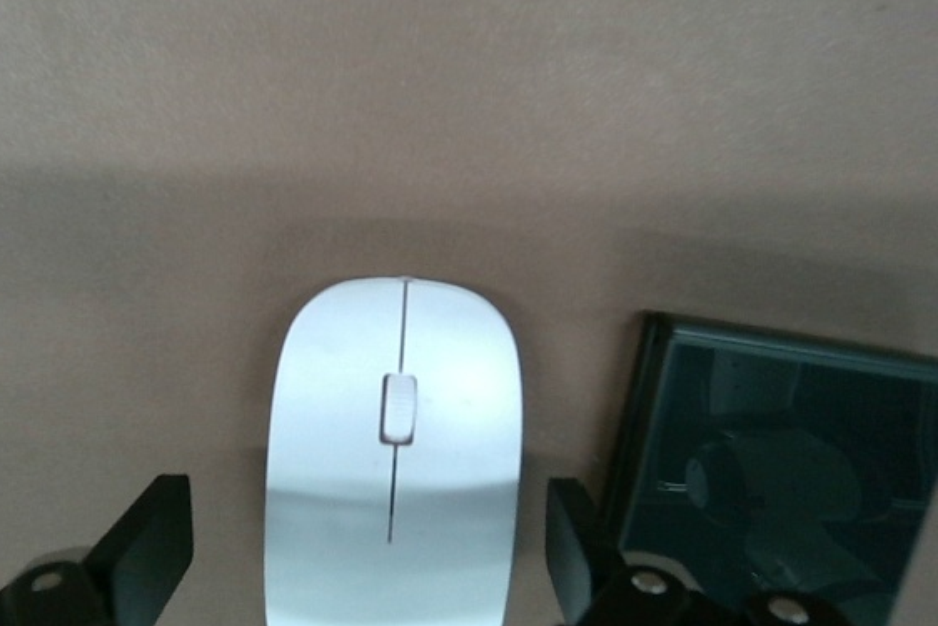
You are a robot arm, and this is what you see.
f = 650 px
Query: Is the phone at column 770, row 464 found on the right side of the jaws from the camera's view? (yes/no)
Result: Yes.
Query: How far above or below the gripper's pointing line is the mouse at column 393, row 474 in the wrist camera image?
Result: Up by 2.0cm.
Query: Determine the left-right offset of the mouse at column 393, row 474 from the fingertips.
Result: Right by 0.7cm.
